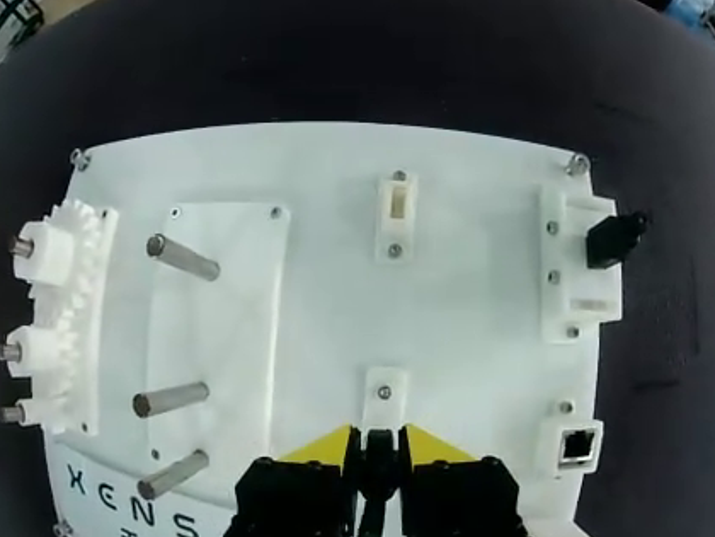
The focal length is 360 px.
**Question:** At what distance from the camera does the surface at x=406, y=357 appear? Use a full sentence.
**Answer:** The range from the camera to the surface at x=406, y=357 is 13.7 cm.

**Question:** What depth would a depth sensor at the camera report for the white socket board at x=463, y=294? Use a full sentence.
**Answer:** From where the picture was taken, the white socket board at x=463, y=294 is about 13.9 cm away.

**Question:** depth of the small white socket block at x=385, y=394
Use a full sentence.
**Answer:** The small white socket block at x=385, y=394 is at a depth of 13.3 cm.

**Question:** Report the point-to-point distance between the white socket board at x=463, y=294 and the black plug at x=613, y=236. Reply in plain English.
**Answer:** Straight-line distance, the white socket board at x=463, y=294 to the black plug at x=613, y=236: 6.3 cm.

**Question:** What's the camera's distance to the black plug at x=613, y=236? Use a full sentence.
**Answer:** The black plug at x=613, y=236 has a depth from the camera of 9.7 cm.

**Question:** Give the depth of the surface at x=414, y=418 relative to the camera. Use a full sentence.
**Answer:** The surface at x=414, y=418 is at a depth of 13.2 cm.

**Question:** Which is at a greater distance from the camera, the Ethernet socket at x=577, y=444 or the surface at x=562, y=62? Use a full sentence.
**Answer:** Out of the Ethernet socket at x=577, y=444 and the surface at x=562, y=62, the one further from the camera is the surface at x=562, y=62.

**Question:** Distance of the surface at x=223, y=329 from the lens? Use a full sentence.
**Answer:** From the lens, the surface at x=223, y=329 is about 13.8 cm away.

